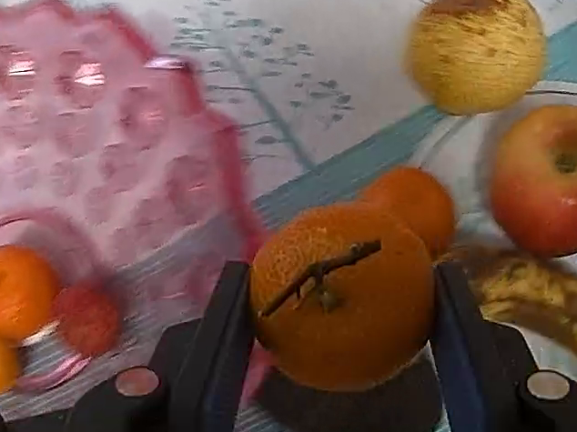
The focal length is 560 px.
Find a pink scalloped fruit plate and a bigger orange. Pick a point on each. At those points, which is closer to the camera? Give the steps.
Pink scalloped fruit plate: at (35, 123), depth ≈ 26.6 cm
Bigger orange: at (359, 324), depth ≈ 10.2 cm
Comparison: 10.2 < 26.6
Answer: bigger orange
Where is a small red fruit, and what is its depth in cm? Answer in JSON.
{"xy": [86, 316], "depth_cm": 22.1}
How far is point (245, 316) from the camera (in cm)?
10.4
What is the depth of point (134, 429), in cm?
6.9
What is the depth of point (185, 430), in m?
0.07
